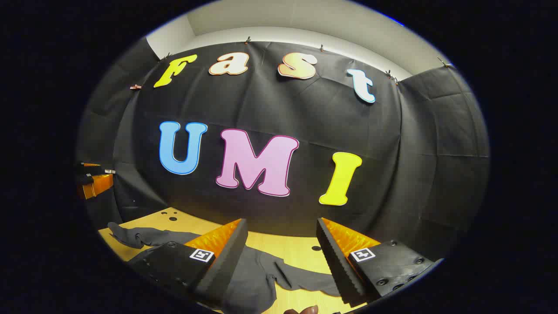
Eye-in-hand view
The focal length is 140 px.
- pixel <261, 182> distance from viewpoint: 62.2cm.
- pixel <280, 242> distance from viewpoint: 63.8cm.
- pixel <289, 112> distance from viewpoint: 62.3cm.
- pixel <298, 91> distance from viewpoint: 62.2cm.
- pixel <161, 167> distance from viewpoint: 58.3cm.
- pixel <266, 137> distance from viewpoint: 61.6cm.
